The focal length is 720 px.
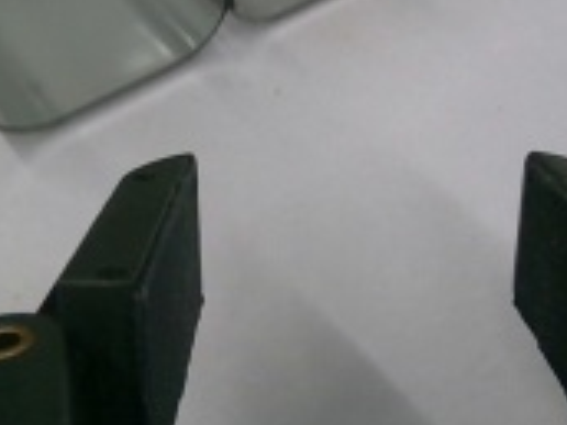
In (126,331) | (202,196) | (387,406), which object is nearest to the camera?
(126,331)

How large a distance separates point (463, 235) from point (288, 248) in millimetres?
37

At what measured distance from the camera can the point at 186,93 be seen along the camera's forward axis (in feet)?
0.538

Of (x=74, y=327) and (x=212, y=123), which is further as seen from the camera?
(x=212, y=123)

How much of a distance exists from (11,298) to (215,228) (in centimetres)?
4.0

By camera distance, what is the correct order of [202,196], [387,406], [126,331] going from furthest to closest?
[202,196] → [387,406] → [126,331]

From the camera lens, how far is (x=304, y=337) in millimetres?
135

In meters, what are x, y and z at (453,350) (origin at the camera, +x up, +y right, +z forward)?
(-0.026, 0.032, 0.136)

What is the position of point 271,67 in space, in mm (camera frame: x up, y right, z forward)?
(35, -3, 170)

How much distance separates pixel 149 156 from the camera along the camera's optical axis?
154 millimetres

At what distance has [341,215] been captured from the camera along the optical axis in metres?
0.150

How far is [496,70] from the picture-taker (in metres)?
0.175

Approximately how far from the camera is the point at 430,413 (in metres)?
0.129

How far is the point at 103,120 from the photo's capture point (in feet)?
0.520

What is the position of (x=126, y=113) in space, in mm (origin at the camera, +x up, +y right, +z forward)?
(22, -35, 160)

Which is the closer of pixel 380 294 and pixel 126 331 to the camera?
pixel 126 331

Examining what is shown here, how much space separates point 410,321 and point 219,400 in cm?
3.9

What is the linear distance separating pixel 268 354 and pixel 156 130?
5.7 cm

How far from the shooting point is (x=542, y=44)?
0.181 m

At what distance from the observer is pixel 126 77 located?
15.7cm

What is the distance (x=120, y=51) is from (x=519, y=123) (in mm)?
92

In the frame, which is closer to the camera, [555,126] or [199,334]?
[199,334]

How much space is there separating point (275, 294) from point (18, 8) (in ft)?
0.230
